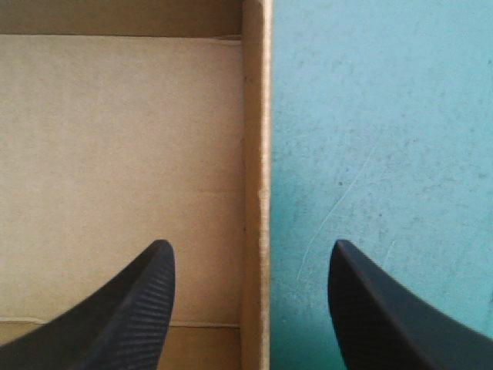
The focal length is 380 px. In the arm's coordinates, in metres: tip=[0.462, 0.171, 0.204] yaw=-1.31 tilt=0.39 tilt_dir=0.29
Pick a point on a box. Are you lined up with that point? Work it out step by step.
Box: at (135, 108)
Going straight down, the gripper lands at: (249, 267)
Error right in the image ~ -0.070 m
Error up in the image ~ 0.070 m
Image right, in the arm's axes = (cos(yaw), sin(yaw)) = (cos(-1.31), sin(-1.31)) = (0.258, -0.966)
Image up, in the arm's axes = (-sin(yaw), cos(yaw)) = (0.966, 0.258)
Move = error right * image right + error up * image up = -0.070 * (0.258, -0.966) + 0.070 * (0.966, 0.258) = (0.050, 0.086) m
New position = tip + move = (0.462, 0.171) + (0.050, 0.086) = (0.512, 0.257) m
Distance to move = sqrt(0.050**2 + 0.086**2) = 0.099 m
Lined up (within 0.02 m)? 0.099 >= 0.02, so no
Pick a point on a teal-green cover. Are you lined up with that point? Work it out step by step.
Teal-green cover: at (382, 102)
Going straight down, the gripper lands at: (249, 267)
Error right in the image ~ 0.079 m
Error up in the image ~ 0.076 m
Image right, in the arm's axes = (cos(yaw), sin(yaw)) = (cos(-1.31), sin(-1.31)) = (0.258, -0.966)
Image up, in the arm's axes = (-sin(yaw), cos(yaw)) = (0.966, 0.258)
Move = error right * image right + error up * image up = 0.079 * (0.258, -0.966) + 0.076 * (0.966, 0.258) = (0.094, -0.057) m
New position = tip + move = (0.462, 0.171) + (0.094, -0.057) = (0.556, 0.114) m
Distance to move = sqrt(0.094**2 + (-0.057)**2) = 0.110 m
Lined up (within 0.02 m)? 0.110 >= 0.02, so no
